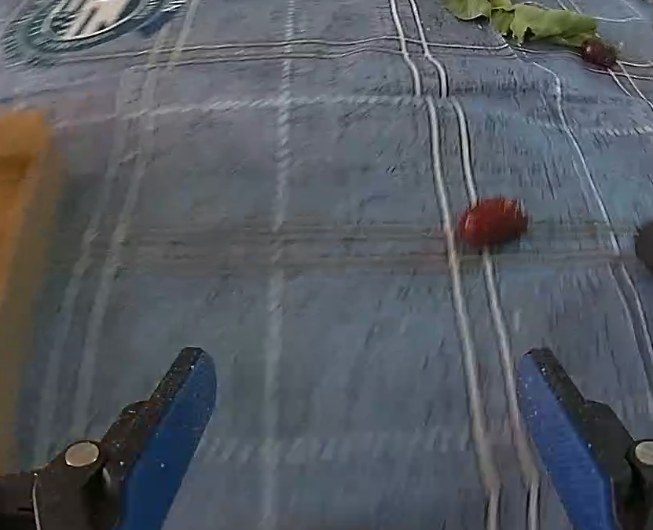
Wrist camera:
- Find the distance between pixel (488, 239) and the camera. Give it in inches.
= 7.6
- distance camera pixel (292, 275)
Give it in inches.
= 7.4
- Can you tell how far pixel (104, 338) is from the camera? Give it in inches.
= 6.7
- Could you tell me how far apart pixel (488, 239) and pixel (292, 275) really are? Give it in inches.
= 3.2
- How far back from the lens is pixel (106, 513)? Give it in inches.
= 2.9
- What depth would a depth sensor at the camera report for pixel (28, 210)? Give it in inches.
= 6.3
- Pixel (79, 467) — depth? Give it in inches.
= 3.1
